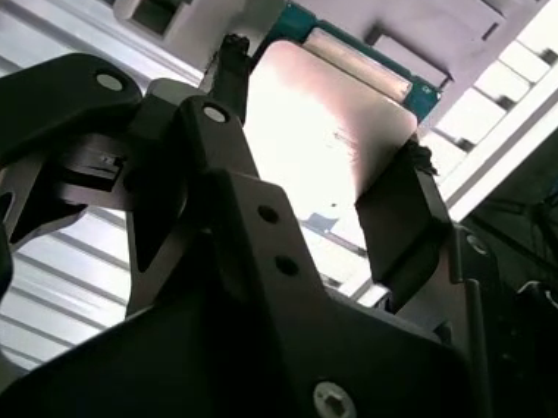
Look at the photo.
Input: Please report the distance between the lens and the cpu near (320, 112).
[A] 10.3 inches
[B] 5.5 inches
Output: [B] 5.5 inches
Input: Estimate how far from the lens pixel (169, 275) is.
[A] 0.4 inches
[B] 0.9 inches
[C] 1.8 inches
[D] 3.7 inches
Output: [D] 3.7 inches
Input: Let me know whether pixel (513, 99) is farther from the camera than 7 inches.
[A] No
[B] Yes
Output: [B] Yes
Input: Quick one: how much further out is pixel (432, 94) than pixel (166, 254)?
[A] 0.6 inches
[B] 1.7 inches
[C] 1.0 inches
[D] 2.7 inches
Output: [B] 1.7 inches
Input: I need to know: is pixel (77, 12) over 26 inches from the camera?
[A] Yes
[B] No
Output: [B] No
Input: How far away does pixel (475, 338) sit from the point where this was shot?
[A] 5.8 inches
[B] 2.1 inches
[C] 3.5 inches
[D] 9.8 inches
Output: [C] 3.5 inches
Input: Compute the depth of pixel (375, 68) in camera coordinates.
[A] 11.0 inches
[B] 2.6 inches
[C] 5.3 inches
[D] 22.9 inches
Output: [C] 5.3 inches
